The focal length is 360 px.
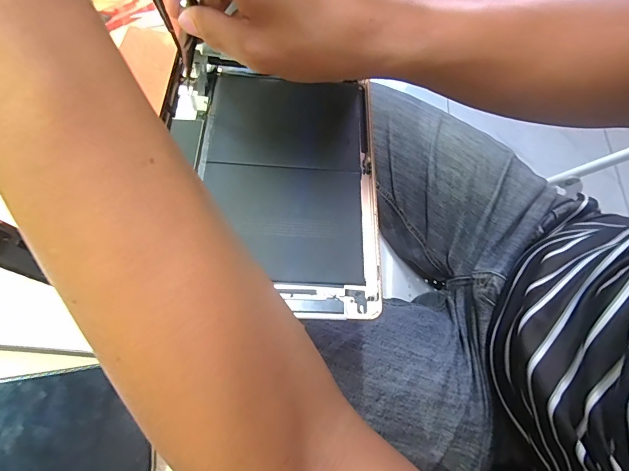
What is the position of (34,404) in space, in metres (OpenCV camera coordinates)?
(-0.155, 0.094, 0.196)

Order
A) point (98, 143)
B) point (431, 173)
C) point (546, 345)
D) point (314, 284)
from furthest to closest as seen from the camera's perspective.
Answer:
1. point (431, 173)
2. point (546, 345)
3. point (314, 284)
4. point (98, 143)

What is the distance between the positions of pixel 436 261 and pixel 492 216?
9.4cm

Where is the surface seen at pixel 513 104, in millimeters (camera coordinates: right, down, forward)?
(141, -93, 252)

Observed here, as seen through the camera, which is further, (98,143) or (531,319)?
(531,319)

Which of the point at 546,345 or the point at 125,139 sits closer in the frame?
the point at 125,139

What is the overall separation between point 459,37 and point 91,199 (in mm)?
204

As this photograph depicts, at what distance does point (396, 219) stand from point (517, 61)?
1.150 feet

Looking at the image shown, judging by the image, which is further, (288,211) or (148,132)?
(288,211)

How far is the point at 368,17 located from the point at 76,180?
16.5 centimetres

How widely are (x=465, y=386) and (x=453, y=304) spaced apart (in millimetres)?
110

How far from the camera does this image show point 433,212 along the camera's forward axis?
50.0 cm

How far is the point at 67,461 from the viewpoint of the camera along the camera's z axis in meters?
0.192

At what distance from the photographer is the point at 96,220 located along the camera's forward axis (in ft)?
0.339

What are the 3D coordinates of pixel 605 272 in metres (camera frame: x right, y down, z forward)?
(0.231, 0.029, 0.282)

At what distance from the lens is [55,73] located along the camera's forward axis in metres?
0.094

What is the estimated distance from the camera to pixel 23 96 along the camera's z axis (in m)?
0.092

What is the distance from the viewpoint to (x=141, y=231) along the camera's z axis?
10.8 centimetres

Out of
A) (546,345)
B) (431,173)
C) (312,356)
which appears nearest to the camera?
(312,356)

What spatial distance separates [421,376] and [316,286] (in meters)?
0.192

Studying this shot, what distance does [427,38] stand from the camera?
0.642 feet

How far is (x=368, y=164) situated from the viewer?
0.970 ft

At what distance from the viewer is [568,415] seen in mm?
242
